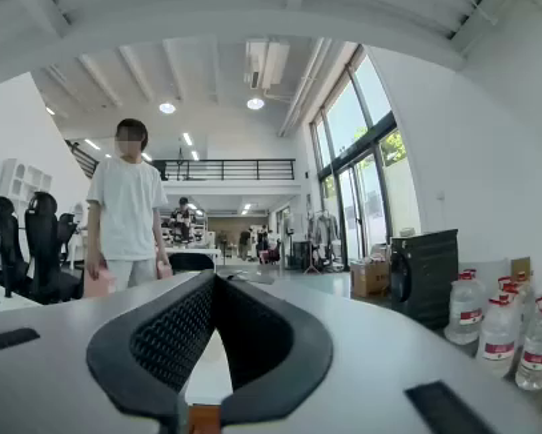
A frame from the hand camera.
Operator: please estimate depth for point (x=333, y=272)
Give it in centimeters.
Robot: about 485.5 centimeters
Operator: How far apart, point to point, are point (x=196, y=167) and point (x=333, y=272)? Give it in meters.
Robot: about 5.147 meters
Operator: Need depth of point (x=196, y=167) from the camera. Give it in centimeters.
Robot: about 630.6 centimeters
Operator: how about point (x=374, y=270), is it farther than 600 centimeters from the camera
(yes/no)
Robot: no
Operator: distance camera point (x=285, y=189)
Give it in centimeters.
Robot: about 678.1 centimeters
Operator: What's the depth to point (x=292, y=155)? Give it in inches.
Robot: about 276.7 inches
